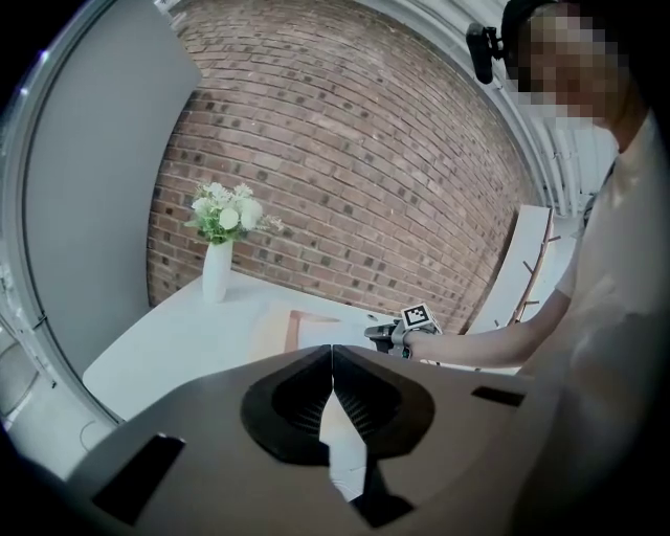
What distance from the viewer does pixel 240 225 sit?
31.3 centimetres

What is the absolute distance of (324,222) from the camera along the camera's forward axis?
2.091 ft

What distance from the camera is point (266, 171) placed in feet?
1.739

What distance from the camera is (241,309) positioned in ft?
1.417

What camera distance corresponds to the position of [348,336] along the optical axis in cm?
51.2

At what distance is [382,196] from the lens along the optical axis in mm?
644

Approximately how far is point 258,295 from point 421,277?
2.719 feet

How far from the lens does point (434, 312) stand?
0.950 m

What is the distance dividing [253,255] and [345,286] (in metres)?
0.437

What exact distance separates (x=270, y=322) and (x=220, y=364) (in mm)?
147

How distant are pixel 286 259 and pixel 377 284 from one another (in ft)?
1.504

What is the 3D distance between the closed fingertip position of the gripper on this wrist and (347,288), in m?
0.650

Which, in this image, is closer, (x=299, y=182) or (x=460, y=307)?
(x=299, y=182)

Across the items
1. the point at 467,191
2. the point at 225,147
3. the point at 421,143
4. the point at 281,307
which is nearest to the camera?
the point at 281,307

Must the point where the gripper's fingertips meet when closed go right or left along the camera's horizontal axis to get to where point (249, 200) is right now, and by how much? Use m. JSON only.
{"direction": "left", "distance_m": 0.213}

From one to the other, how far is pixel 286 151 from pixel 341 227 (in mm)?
382

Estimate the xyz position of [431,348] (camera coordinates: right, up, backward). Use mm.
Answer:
(212, -170, -282)

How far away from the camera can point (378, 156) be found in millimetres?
584

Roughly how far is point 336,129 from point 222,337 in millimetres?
806

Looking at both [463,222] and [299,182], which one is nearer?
[299,182]

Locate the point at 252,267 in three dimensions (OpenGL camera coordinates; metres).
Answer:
(-0.340, 0.002, -0.639)

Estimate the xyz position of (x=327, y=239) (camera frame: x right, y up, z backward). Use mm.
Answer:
(-21, 122, -662)

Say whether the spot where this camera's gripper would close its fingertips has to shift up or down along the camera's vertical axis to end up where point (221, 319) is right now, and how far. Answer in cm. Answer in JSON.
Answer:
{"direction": "down", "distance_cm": 8.4}

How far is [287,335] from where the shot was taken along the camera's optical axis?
337 mm

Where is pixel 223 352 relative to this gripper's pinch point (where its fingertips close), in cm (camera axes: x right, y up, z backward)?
(-24.2, -12.9, -16.9)

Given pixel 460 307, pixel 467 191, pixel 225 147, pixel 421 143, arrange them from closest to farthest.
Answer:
pixel 225 147 < pixel 421 143 < pixel 467 191 < pixel 460 307

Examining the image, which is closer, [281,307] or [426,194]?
[281,307]
